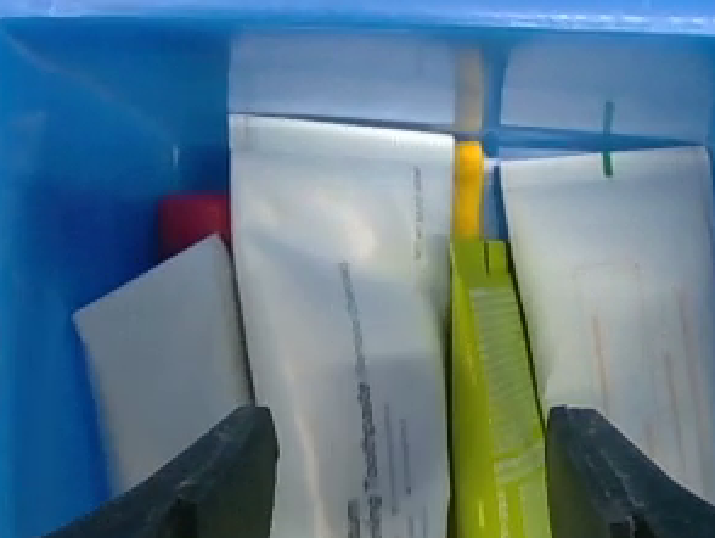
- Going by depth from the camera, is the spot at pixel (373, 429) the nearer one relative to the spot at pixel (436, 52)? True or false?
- false
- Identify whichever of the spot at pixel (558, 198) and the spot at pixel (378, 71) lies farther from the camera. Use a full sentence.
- For the spot at pixel (558, 198) versus the spot at pixel (378, 71), the deeper object is the spot at pixel (558, 198).
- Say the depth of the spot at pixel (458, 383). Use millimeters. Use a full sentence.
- Seen from the camera, the spot at pixel (458, 383) lies at a depth of 194mm.
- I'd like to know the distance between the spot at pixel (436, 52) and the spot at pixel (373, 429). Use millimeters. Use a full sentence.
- The straight-line distance between the spot at pixel (436, 52) and the spot at pixel (373, 429) is 78mm.
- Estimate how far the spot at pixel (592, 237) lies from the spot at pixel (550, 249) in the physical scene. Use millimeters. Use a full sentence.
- As the crow flies, the spot at pixel (550, 249) to the spot at pixel (592, 237) is 10mm.
